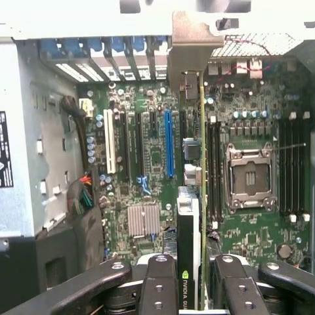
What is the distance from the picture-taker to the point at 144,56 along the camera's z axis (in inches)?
10.20

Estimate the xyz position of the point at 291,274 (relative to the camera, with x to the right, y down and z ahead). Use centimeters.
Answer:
(4.9, 4.3, 9.0)

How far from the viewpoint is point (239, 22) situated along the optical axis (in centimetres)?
21.0

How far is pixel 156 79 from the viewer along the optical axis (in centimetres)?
36.1

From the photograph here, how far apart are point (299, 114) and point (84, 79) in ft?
0.974

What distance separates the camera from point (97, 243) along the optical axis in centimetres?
33.1

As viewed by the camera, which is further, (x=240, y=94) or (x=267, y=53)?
(x=240, y=94)

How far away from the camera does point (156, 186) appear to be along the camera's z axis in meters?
0.371

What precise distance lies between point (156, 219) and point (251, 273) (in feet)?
0.909

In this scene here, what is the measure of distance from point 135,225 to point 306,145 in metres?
0.275

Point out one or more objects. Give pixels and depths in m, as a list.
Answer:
- gpu [190, 226]: 0.122 m
- motherboard [154, 158]: 0.368 m

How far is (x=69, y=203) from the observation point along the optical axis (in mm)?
305

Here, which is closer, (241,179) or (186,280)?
(186,280)

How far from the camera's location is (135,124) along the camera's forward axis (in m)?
0.362

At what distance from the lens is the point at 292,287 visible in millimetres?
86

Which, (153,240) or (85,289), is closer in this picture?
(85,289)

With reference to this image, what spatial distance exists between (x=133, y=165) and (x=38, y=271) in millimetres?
178

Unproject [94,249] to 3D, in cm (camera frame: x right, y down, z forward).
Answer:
(-7.5, 11.0, 31.4)
